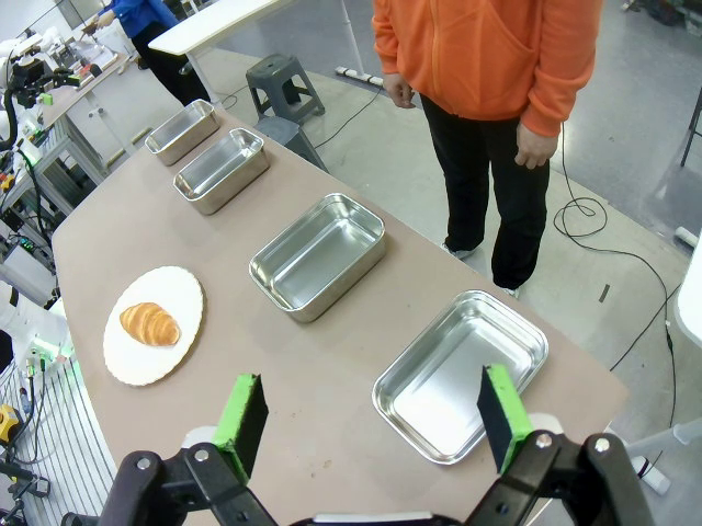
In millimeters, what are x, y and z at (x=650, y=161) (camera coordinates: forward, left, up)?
(1503, -1480, 544)

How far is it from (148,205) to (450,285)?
26.72 inches

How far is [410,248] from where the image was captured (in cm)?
56.8

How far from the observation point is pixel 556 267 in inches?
54.48

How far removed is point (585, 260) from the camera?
1364 millimetres

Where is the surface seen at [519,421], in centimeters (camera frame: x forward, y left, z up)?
(9.9, -4.7, -4.2)

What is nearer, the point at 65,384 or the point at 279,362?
the point at 279,362

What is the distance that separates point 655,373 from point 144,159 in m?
1.75

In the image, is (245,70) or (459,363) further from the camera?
(245,70)

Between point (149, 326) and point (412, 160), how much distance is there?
163.3 cm

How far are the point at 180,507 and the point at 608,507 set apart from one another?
0.356 ft

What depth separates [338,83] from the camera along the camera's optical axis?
98.14 inches

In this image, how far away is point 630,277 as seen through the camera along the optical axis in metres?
1.27

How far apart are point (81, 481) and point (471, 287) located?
0.88 m

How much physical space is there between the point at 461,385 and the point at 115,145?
11.270 ft

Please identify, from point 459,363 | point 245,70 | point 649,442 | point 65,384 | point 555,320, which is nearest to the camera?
point 459,363

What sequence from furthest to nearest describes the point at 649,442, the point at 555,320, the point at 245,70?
the point at 245,70
the point at 555,320
the point at 649,442

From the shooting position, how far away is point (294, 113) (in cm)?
223.9

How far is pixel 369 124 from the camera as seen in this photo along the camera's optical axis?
2.17m

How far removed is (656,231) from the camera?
1.32m

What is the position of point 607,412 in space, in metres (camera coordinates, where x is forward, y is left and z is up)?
(0.375, -0.300, -0.165)

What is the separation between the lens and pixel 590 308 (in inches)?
49.71

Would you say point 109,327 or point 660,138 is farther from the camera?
point 660,138
